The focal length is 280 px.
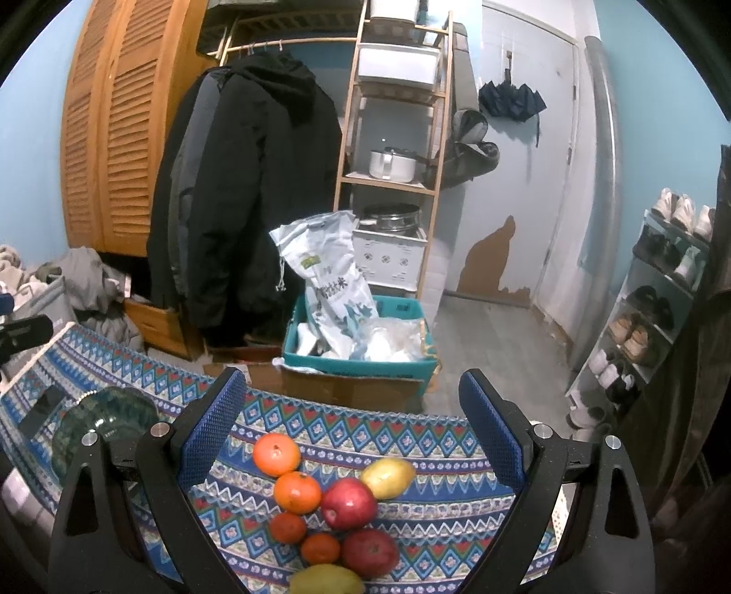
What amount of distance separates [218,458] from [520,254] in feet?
6.028

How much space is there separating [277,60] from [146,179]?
525 millimetres

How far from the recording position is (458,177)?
814mm

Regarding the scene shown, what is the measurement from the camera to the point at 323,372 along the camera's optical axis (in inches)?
23.93

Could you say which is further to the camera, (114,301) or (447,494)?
(114,301)

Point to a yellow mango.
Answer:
[327,580]

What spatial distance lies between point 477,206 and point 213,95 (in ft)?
4.737

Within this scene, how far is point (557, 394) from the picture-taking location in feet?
3.380

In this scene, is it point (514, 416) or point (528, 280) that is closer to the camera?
point (514, 416)

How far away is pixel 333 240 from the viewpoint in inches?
27.38

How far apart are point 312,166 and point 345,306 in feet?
1.382

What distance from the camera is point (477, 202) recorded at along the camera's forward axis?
1.494 metres

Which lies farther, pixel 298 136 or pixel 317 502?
pixel 298 136

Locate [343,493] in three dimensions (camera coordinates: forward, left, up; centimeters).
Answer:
(27.6, 2.4, -23.3)

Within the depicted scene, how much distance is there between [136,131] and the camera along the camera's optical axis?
0.537 metres

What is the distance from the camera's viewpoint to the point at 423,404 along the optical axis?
38.07 inches

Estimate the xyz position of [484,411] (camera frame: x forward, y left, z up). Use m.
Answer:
(0.088, -0.043, -0.040)

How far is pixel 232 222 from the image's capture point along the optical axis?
1.944ft
